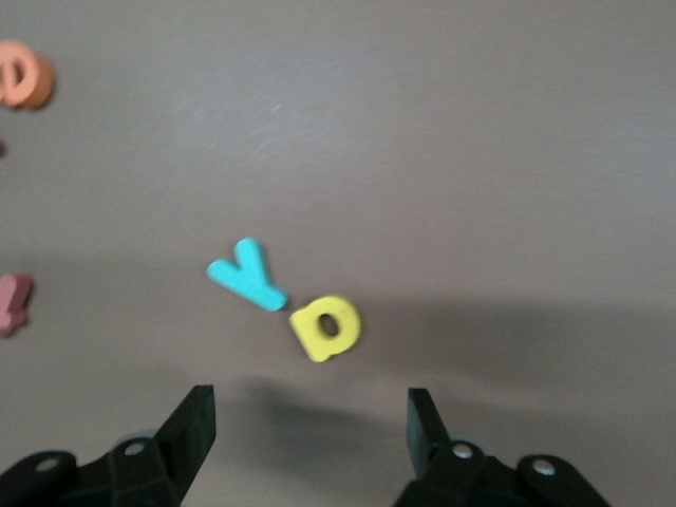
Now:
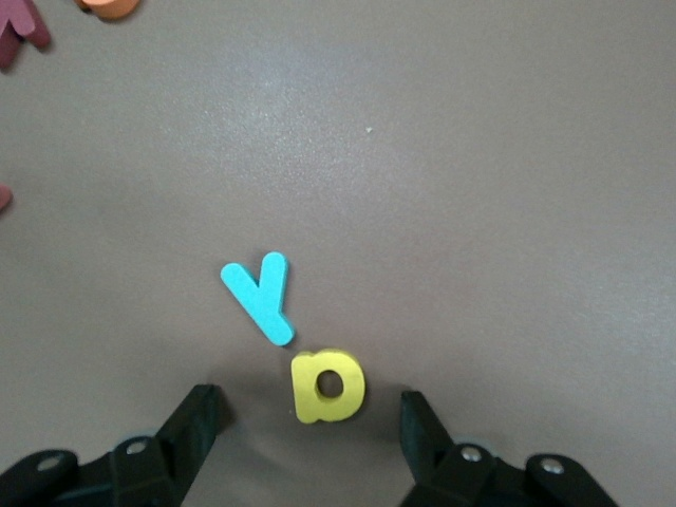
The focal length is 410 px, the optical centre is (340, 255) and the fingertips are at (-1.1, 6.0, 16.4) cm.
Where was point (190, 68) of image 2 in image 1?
[118, 118]
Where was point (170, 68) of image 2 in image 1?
[101, 125]
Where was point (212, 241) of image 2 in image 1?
[191, 250]
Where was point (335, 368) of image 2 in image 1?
[329, 310]
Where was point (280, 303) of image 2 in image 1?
[264, 278]
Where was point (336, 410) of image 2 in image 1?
[341, 343]
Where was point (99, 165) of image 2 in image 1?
[83, 228]
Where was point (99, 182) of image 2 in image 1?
[89, 240]
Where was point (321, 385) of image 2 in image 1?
[322, 327]
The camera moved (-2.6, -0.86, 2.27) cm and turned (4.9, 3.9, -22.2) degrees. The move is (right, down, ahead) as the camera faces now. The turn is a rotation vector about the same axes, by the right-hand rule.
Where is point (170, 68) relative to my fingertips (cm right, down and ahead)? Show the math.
Match in image 1: (101, 125)
Lens distortion: small
With the camera's turn undone = (101, 125) rotated by (-4.9, -3.9, 22.2) degrees = (133, 72)
Disparity in x = 133 - 170 = -37 px
Pixels from centre = 133 - 340 = -207 px
Depth = (focal length · move right - pixels from centre · move ahead) / disparity = (410 · (-2.6) - (-207) · 2.27) / (-37) = (-1066 - (-469.89)) / (-37) = -596.11 / (-37) = 16.1 cm
Right of the camera = (x - centre x) · depth / focal length = (170 - 340) · 16.1 / 410 = -6.7 cm
Down from the camera = (y - centre y) · depth / focal length = (68 - 255) · 16.1 / 410 = -7.3 cm
From the fingertips = (right, down, depth) - fingertips = (-6.7, -7.3, 16.1) - (-1.1, 6.0, 16.4) = (-5.6, -13.3, -0.3) cm
Is that point where the fingertips would close? no
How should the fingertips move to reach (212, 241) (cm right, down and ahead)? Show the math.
Match in image 1: (191, 250)
Lens distortion: small
With the camera's turn undone = (191, 250) rotated by (-4.9, -3.9, 22.2) degrees = (166, 222)
Disparity in x = 166 - 212 = -46 px
Pixels from centre = 166 - 340 = -174 px
Depth = (focal length · move right - pixels from centre · move ahead) / disparity = (410 · (-2.6) - (-174) · 2.27) / (-46) = (-1066 - (-394.98)) / (-46) = -671.02 / (-46) = 14.6 cm
Right of the camera = (x - centre x) · depth / focal length = (212 - 340) · 14.6 / 410 = -4.6 cm
Down from the camera = (y - centre y) · depth / focal length = (241 - 255) · 14.6 / 410 = -0.5 cm
From the fingertips = (right, down, depth) - fingertips = (-4.6, -0.5, 14.6) - (-1.1, 6.0, 16.4) = (-3.5, -6.5, -1.8) cm
Is that point where the fingertips would close? no
